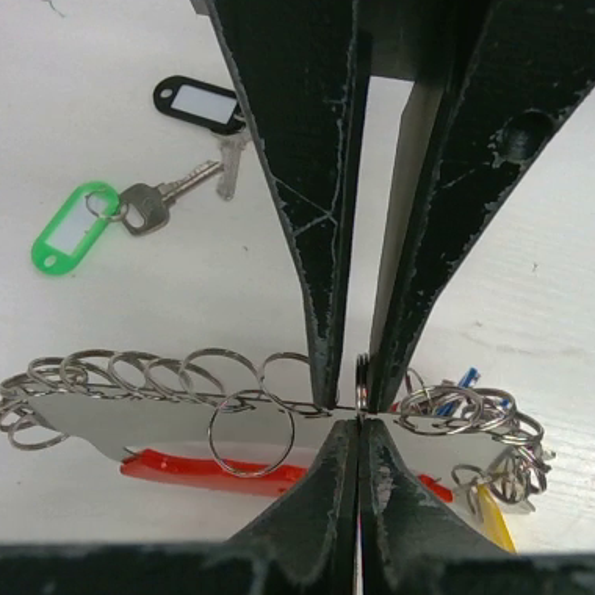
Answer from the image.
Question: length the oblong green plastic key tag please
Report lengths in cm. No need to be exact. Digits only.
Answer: 5

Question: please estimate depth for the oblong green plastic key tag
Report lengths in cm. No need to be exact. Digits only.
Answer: 27

